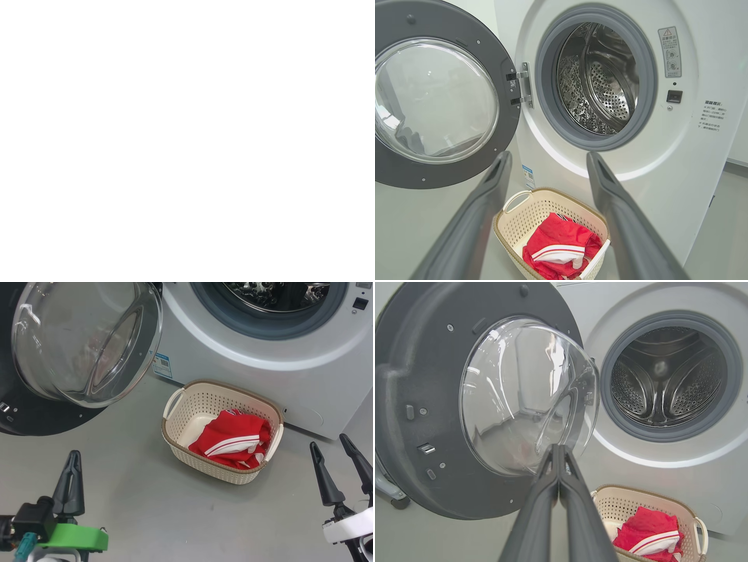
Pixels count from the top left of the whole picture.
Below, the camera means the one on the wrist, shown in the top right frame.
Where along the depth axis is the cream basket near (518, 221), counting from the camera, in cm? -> About 53.6 centimeters.
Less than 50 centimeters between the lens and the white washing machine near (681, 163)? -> yes
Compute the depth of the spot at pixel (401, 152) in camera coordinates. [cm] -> Looks like 37.8 centimeters.
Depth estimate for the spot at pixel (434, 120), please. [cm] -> About 40.6 centimeters from the camera.
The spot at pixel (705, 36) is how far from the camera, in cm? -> Maybe 27.6 centimeters.
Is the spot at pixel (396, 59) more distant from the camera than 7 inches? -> yes
